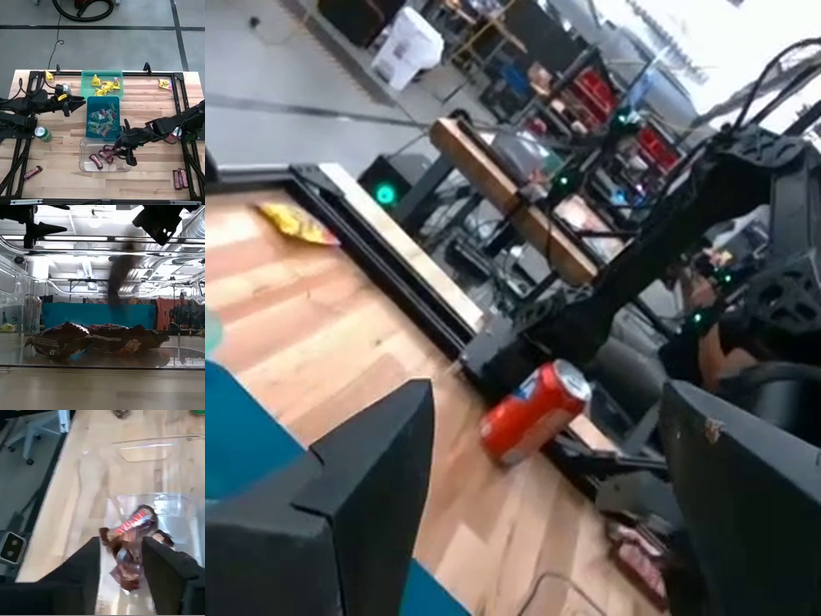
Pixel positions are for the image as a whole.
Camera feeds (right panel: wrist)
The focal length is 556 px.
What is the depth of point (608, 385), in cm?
206.1
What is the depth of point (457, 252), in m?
2.77
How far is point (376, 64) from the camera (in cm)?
502.4
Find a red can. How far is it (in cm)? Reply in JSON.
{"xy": [535, 407], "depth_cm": 57.9}
